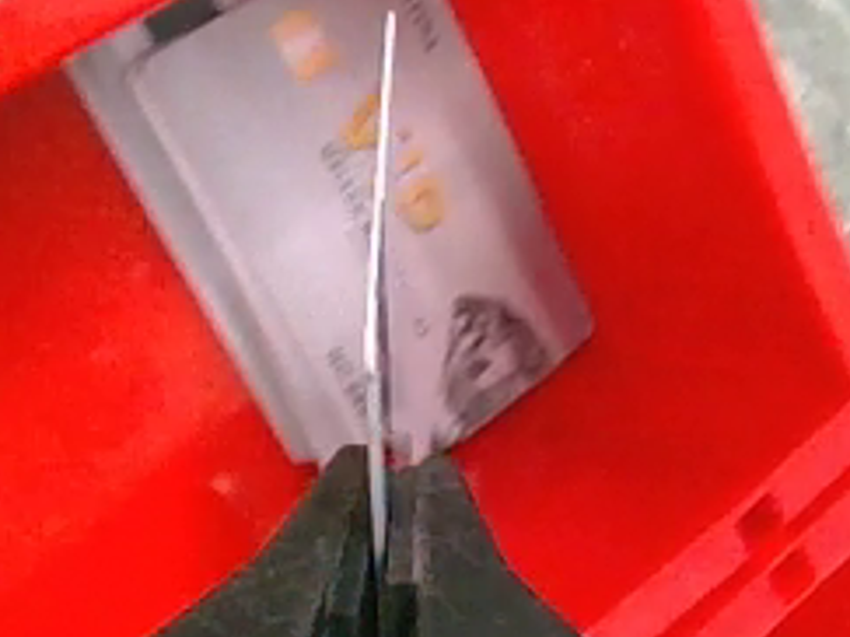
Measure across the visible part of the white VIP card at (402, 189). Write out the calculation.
Actual size ≈ 5.8 cm
Opposite edges: (216, 273), (513, 140)
Size in the image = sqrt((513 - 216)^2 + (273 - 140)^2) = 325 px
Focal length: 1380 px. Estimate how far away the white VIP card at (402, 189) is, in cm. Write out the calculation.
Depth = focal length * actual size / size in the image = 1380 * 5.8 / 325 = 24.6 cm
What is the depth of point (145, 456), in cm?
23.4
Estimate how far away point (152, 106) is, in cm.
21.7
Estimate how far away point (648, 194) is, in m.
0.224
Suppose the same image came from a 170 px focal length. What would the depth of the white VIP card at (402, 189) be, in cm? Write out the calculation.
Depth = focal length * actual size / size in the image = 170 * 5.8 / 325 = 3.0 cm
